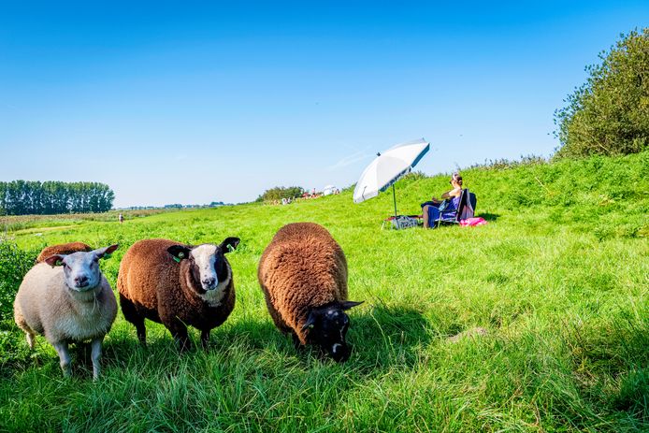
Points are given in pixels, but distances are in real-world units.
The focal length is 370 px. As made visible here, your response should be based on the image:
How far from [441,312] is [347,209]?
55.1 ft

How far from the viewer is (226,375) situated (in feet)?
10.9

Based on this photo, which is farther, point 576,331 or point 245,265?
point 245,265

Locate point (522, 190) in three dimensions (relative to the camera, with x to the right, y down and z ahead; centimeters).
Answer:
(823, -109, 1532)

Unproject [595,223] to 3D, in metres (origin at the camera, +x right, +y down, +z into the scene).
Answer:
(6.93, 0.19, 9.43)

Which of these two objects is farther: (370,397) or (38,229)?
(38,229)

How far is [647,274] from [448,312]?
120 inches

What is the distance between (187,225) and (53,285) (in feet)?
67.6

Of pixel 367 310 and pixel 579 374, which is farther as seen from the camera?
pixel 367 310

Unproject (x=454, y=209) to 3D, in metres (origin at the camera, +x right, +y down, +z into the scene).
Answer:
(4.39, -0.25, 12.40)

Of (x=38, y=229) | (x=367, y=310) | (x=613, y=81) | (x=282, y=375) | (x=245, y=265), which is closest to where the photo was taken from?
(x=282, y=375)

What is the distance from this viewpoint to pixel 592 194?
1259 cm

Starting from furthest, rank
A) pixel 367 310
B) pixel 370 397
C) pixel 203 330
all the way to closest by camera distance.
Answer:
pixel 367 310 → pixel 203 330 → pixel 370 397

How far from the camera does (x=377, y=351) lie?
3938 millimetres

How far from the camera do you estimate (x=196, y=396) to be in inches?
117

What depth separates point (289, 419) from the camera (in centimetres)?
263

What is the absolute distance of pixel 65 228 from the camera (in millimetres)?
33281

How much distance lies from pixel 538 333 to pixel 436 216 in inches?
355

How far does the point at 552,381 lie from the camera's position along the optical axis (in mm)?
2799

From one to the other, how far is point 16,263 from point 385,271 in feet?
20.3

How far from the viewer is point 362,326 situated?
471 cm

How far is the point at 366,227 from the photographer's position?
45.4 feet

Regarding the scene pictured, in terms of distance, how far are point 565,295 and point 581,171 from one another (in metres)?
12.1
